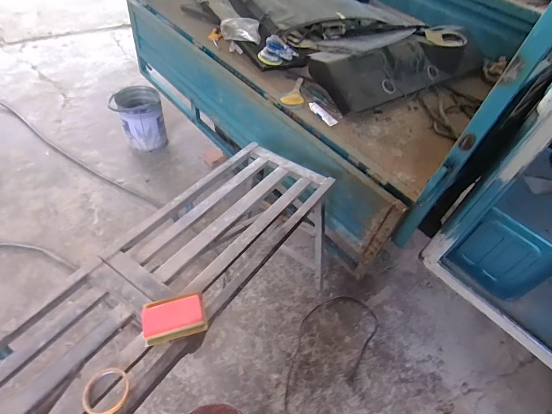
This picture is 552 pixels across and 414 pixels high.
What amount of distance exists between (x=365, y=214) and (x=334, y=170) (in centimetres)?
20.4

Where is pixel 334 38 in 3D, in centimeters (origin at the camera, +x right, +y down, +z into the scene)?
(29.7, -85.0, 167.1)

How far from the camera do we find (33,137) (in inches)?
88.50

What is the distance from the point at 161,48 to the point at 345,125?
1352 millimetres

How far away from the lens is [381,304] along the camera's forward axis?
1.682 meters

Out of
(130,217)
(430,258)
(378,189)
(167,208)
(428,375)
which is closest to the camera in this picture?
(167,208)

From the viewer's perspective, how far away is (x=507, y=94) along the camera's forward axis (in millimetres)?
805

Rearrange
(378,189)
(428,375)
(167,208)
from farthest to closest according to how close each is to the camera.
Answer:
(428,375)
(378,189)
(167,208)

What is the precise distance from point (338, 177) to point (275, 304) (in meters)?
0.699

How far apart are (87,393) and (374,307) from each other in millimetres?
1330

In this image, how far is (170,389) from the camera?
1.327m

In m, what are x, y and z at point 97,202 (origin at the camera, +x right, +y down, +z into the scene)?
(-1.036, -0.028, 1.921)

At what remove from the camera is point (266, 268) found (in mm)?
1722

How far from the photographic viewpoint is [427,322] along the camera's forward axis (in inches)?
65.05

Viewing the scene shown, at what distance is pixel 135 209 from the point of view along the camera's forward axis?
190.5cm

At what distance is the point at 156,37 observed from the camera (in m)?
2.026

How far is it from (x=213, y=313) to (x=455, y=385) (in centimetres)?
126.4

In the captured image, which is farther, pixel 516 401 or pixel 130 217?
pixel 130 217

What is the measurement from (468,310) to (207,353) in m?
1.323

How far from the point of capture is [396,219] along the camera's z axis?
1158 millimetres

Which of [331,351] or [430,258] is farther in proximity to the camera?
[331,351]

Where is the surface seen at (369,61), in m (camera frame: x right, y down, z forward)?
(0.445, -0.691, 1.573)
